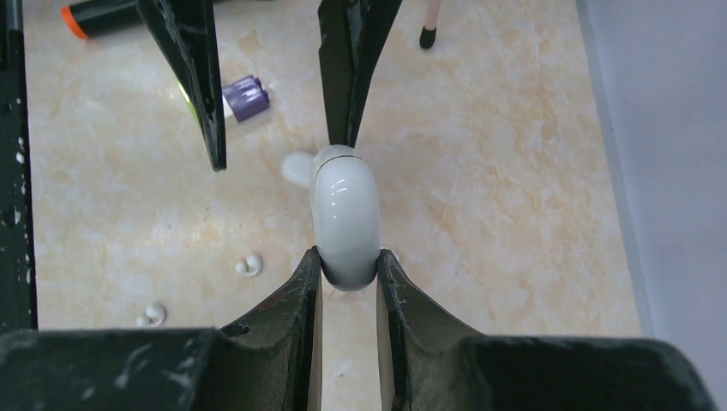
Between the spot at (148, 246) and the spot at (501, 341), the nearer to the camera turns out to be the spot at (501, 341).
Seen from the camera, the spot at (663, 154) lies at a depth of 46.6 cm.
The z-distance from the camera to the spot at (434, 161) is 46.8 cm.
